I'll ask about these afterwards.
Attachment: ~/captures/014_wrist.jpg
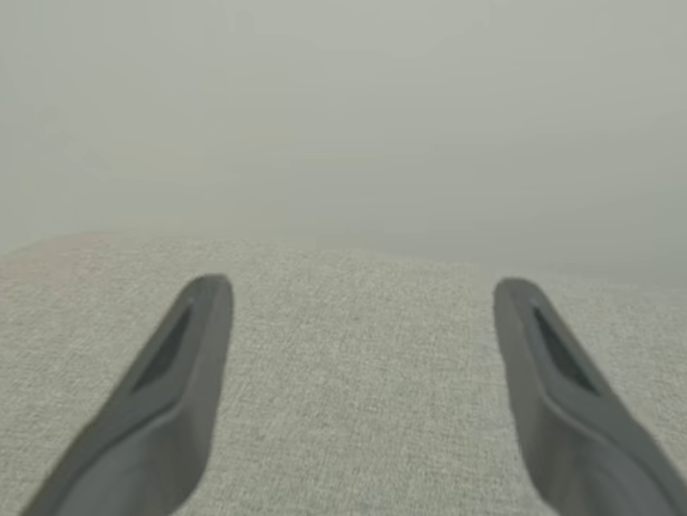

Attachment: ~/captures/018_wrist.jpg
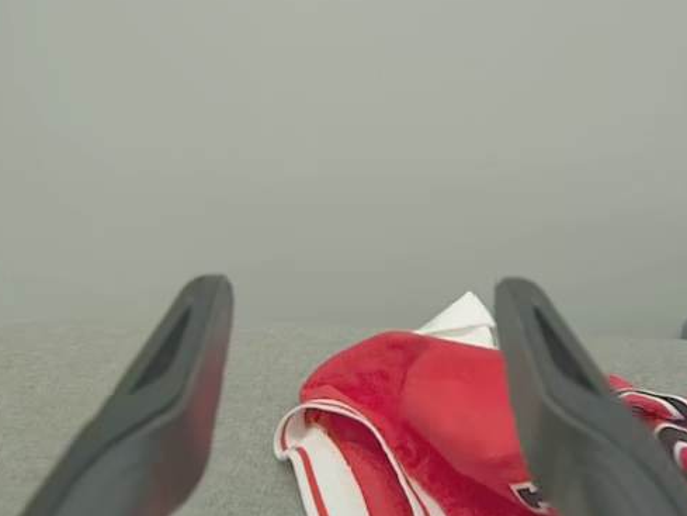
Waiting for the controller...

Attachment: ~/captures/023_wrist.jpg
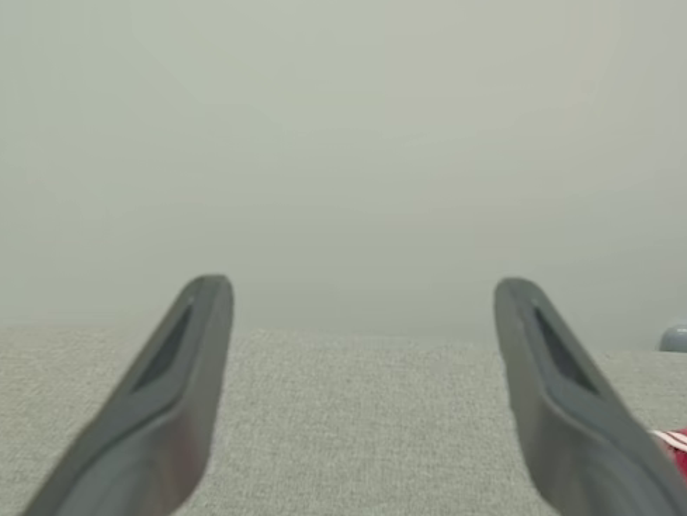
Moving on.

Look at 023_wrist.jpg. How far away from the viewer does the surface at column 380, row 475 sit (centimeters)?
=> 31.4 centimetres
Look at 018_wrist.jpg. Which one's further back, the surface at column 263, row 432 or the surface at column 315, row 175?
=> The surface at column 315, row 175
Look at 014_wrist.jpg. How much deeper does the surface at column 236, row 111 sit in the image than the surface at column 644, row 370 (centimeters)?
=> 40.3 centimetres
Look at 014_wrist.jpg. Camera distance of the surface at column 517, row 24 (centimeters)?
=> 60.8 centimetres
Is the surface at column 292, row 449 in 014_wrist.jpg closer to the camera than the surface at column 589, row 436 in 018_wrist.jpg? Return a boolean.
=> False
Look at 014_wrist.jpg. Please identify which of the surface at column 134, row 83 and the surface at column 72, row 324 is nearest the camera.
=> The surface at column 72, row 324
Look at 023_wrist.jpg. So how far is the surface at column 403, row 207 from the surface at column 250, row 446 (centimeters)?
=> 40.1 centimetres
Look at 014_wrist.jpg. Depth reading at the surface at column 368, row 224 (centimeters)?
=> 74.0 centimetres
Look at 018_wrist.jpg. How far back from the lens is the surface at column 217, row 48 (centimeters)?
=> 66.0 centimetres
